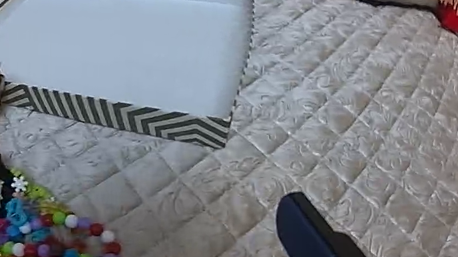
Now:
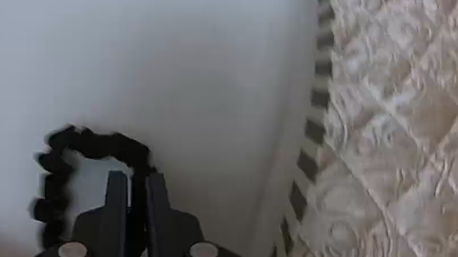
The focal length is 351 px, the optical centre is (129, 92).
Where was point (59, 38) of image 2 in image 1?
[123, 36]
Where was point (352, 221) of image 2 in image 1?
[270, 96]
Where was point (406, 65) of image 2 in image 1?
[291, 48]
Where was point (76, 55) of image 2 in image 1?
[134, 43]
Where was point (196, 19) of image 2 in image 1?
[193, 31]
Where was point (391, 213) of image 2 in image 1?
[288, 94]
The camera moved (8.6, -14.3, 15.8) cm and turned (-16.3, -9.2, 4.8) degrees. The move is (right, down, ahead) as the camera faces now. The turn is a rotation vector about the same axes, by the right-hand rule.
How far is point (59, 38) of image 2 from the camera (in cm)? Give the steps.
Same point in image 1: (123, 36)
Lens distortion: small
Corrected for the turn = (123, 36) rotated by (16.3, 9.2, -4.8) degrees = (172, -77)
Shift in y = -77 - 38 = -115 px
Pixels from centre = -77 - 92 = -169 px
Depth = (focal length × move down - pixels from centre × move ahead) / shift = (351 × (-14.3) - (-169) × 15.8) / (-115) = (-5019.3 - (-2670.2)) / (-115) = -2349.1 / (-115) = 20.4 cm
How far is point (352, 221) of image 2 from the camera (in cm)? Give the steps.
Same point in image 1: (270, 96)
Lens distortion: too large to triangulate
Estimated depth ≈ 11.1 cm
